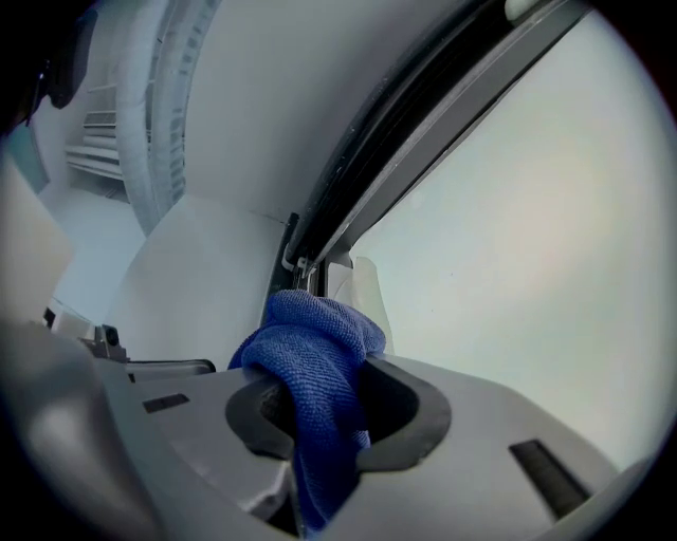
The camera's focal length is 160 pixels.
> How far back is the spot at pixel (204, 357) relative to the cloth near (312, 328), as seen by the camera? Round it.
Around 8cm deeper.
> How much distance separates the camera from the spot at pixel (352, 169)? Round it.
Around 13cm.
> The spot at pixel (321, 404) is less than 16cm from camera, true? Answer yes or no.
Yes
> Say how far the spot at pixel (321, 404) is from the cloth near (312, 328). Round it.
Best guess: 4cm.
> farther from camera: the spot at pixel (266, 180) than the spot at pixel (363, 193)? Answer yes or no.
Yes
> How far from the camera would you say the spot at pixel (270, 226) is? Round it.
34cm or so.
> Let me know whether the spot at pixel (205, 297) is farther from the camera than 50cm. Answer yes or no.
No
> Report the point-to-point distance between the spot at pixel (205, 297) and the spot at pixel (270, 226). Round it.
My estimate is 20cm.
